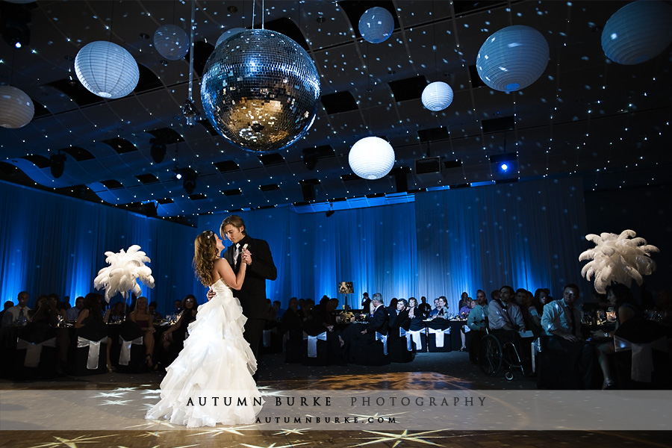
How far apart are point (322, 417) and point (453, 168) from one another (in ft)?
30.4

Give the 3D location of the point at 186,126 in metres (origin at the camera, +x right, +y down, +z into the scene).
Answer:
(-3.02, -1.96, 9.30)

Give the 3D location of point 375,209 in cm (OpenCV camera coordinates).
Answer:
(129, -48, 1513)

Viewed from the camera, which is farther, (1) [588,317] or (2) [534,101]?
(2) [534,101]

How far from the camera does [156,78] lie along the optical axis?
7.68 metres

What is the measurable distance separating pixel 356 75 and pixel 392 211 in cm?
793

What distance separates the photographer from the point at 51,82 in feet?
25.2

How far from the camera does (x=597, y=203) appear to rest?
530 inches

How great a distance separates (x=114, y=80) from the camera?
4.57m

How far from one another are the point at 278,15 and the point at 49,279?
9.77m

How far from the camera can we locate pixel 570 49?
6.71 metres

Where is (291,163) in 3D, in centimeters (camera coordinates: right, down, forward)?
(-109, -148, 1133)

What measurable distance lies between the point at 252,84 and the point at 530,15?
5.54 m

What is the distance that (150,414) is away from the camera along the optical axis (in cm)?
334

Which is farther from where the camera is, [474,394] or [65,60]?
[65,60]

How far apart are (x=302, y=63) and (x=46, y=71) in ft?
23.3

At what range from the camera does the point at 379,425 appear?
307 cm

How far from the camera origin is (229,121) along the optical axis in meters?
1.92

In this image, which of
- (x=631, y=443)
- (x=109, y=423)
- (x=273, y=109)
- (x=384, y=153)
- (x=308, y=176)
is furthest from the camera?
(x=308, y=176)

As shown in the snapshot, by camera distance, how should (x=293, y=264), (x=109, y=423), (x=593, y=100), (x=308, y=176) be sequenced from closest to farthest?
(x=109, y=423)
(x=593, y=100)
(x=308, y=176)
(x=293, y=264)

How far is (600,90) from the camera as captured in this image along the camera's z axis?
7.76m

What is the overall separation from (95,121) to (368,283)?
29.4 ft

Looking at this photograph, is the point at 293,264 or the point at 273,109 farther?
the point at 293,264
